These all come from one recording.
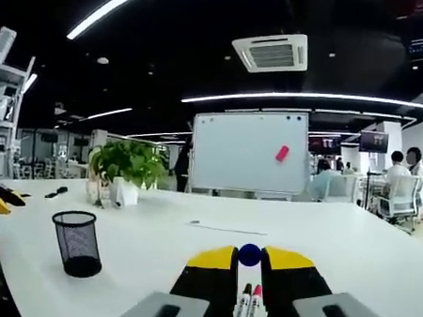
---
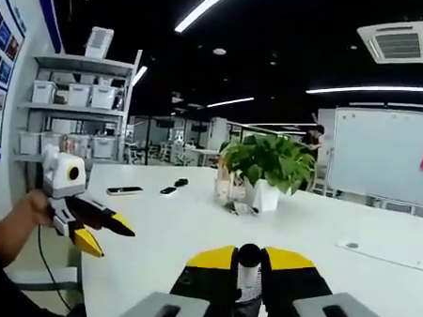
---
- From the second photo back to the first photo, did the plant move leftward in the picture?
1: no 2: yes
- 2
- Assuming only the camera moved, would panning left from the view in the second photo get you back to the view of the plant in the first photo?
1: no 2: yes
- 1
